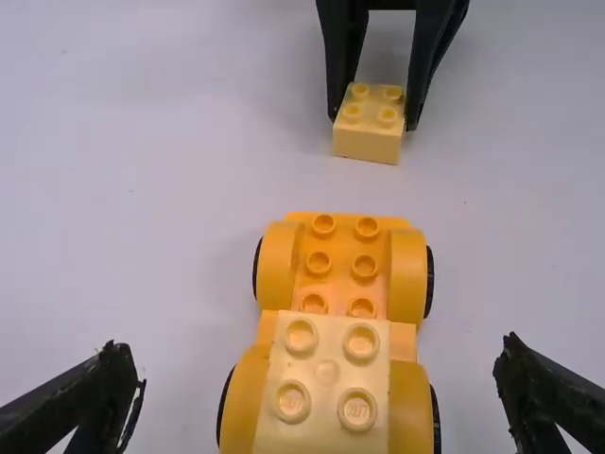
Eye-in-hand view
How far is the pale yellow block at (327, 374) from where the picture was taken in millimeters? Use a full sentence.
The pale yellow block at (327, 374) sits 95 mm from the camera.
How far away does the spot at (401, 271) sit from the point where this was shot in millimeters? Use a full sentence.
In camera coordinates, the spot at (401, 271) has a depth of 117 mm.
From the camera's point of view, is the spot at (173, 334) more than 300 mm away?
no
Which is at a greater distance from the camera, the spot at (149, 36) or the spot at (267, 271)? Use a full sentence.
Checking the spot at (149, 36) against the spot at (267, 271), the farther from the camera turns out to be the spot at (149, 36).
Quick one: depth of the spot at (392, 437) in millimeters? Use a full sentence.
The camera sees the spot at (392, 437) at a depth of 90 mm.
